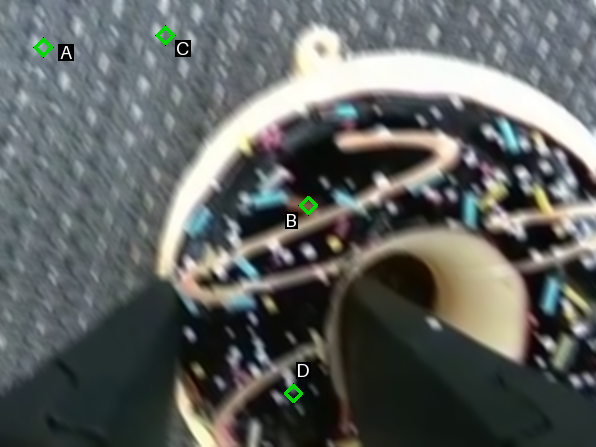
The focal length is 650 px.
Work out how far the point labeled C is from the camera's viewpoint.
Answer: Estimated at 11.7 cm.
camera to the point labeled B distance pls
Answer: 10.0 cm.
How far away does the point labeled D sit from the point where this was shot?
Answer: I'd estimate 10.4 cm.
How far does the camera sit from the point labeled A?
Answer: 11.4 cm.
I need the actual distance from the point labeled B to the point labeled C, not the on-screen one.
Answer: Roughly 4.5 cm in a straight line.
